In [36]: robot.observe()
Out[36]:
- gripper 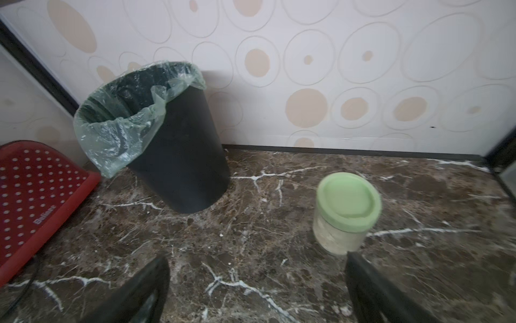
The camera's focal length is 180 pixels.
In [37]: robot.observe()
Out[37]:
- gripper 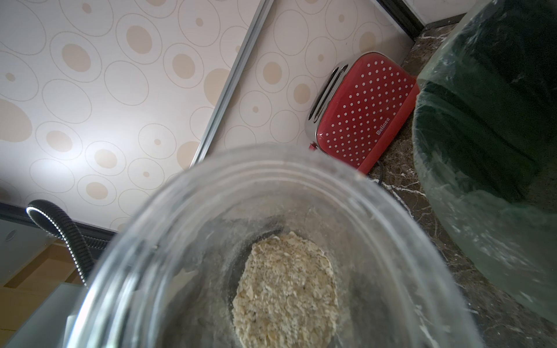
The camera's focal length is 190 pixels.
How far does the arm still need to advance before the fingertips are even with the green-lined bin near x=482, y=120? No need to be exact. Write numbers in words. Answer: six inches
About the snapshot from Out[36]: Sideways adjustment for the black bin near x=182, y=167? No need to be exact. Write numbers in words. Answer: left: six inches
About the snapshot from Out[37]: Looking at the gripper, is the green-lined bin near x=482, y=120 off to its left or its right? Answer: right
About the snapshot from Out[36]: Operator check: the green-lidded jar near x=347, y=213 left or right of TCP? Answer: right
